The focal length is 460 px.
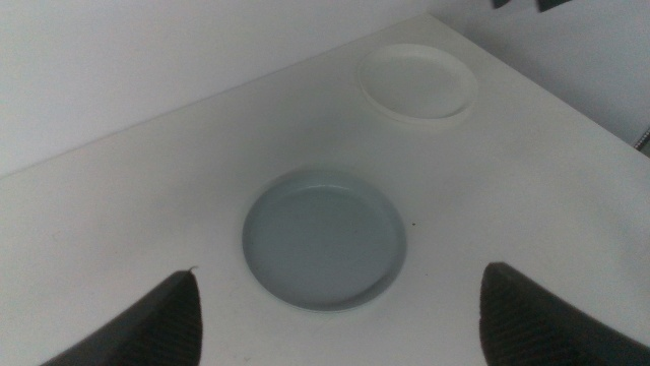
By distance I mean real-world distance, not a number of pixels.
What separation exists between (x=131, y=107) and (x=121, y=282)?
248 mm

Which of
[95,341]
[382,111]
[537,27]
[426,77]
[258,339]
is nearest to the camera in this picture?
[95,341]

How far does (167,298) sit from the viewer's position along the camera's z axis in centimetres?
9.9

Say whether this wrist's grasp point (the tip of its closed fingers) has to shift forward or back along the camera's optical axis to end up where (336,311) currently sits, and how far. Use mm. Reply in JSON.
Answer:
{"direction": "forward", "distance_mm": 354}

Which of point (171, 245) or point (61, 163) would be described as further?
point (61, 163)

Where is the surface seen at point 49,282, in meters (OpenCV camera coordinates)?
(-0.296, 0.102, 0.487)

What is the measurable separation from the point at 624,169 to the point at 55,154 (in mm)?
761

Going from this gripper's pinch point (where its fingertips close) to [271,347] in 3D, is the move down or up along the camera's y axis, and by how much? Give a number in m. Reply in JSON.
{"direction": "down", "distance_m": 0.131}

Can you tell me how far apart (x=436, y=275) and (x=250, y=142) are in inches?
11.91

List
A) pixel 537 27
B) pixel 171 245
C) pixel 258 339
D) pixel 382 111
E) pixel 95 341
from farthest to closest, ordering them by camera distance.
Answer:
pixel 537 27 > pixel 382 111 > pixel 171 245 > pixel 258 339 > pixel 95 341

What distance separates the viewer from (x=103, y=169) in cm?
58.8

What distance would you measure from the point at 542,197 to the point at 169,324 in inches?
23.09

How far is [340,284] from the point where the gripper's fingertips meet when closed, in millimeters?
386

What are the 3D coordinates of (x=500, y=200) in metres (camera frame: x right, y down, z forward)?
(0.217, 0.020, 0.588)

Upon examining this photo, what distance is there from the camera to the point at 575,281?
520 mm

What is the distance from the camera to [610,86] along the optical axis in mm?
790

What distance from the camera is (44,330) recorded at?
17.90 inches

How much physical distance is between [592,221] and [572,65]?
382mm

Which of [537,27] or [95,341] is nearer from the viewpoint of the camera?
[95,341]

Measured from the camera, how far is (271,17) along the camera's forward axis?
665mm

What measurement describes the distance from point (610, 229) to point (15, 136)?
2.391 feet

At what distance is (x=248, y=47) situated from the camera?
674 mm

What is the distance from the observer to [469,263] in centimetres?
52.7

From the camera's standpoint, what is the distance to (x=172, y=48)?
1.967 ft

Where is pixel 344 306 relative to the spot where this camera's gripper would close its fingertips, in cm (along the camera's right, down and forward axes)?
(1.2, 9.8, 36.0)

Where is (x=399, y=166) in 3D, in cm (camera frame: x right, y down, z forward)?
(9.4, -2.6, 61.9)

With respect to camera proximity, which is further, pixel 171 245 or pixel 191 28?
pixel 191 28
